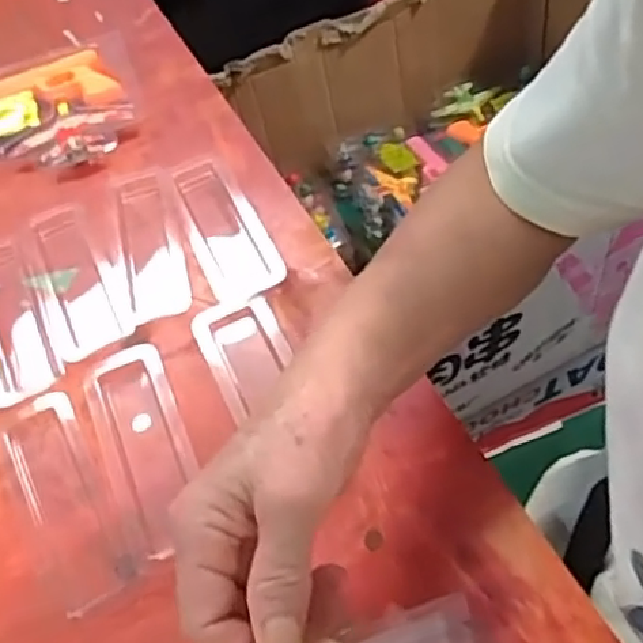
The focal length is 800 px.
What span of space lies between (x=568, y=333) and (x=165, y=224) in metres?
0.485

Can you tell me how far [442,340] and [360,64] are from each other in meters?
0.635

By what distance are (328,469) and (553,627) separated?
160 mm

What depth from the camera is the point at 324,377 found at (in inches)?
12.82

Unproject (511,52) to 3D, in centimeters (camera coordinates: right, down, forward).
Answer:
(24.4, -34.6, 100.1)

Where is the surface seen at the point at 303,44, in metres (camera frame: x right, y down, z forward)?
(-0.020, -0.313, 0.892)

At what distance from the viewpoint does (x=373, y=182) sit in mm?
942

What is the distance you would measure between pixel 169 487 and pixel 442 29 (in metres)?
0.702

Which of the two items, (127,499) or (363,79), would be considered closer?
(127,499)

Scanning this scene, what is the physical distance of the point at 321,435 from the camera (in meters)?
0.311

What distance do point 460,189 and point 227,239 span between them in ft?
0.635

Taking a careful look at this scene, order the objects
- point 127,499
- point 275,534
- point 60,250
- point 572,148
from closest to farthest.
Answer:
1. point 275,534
2. point 572,148
3. point 127,499
4. point 60,250

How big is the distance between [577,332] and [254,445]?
24.85 inches

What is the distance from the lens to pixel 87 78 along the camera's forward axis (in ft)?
2.162

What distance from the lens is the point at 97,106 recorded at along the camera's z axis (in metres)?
0.643

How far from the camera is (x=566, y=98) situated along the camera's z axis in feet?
1.160

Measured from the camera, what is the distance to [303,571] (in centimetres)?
29.8

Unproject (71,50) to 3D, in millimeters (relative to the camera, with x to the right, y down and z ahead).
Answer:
(-214, -232, 687)

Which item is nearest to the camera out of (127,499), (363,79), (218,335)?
(127,499)

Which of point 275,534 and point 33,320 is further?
point 33,320

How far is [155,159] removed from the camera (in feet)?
2.021

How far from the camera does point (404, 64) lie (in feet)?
3.157

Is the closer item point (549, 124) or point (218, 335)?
point (549, 124)
